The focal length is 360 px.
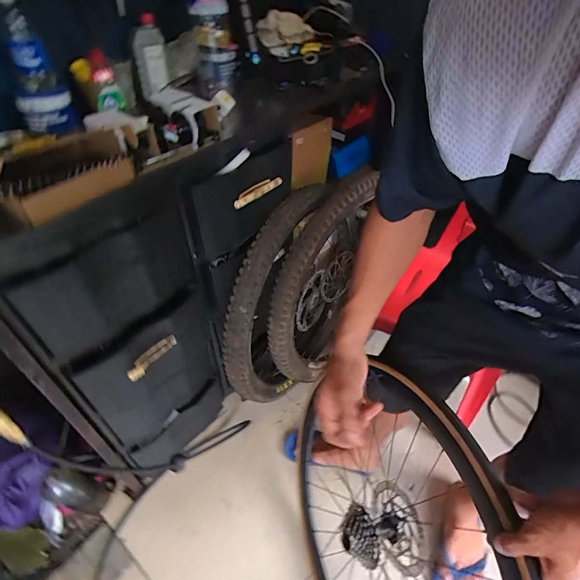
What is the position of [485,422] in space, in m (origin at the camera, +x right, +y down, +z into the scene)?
(0.612, 0.416, 1.185)

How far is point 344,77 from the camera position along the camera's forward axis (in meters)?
0.936

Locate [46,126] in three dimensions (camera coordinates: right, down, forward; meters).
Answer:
(-0.505, -0.338, 0.717)

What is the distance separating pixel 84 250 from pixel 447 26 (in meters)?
0.558

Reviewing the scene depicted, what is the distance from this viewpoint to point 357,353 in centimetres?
50.7

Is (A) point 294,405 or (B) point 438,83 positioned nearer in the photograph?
(B) point 438,83

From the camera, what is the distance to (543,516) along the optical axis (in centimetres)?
42.8

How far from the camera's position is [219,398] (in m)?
1.195

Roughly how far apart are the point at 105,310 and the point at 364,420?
490 millimetres

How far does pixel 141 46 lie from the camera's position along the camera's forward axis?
787 millimetres

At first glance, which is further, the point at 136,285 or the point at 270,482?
the point at 270,482

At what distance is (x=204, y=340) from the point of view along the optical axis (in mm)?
898

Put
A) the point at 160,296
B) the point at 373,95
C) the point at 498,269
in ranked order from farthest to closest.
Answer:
the point at 373,95
the point at 160,296
the point at 498,269

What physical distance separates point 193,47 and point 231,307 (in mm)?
686

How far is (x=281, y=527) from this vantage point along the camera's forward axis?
97.3 centimetres

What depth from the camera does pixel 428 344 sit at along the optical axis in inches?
25.27

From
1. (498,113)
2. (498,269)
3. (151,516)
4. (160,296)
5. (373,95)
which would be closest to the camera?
(498,113)

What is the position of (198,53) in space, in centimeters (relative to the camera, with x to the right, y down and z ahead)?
(-24.9, -64.3, 95.6)

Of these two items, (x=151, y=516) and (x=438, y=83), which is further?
(x=151, y=516)

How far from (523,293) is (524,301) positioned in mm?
11

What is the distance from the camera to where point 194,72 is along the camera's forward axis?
926 mm

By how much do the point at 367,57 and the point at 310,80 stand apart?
0.233 metres

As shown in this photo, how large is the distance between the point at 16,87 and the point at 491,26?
0.830 metres
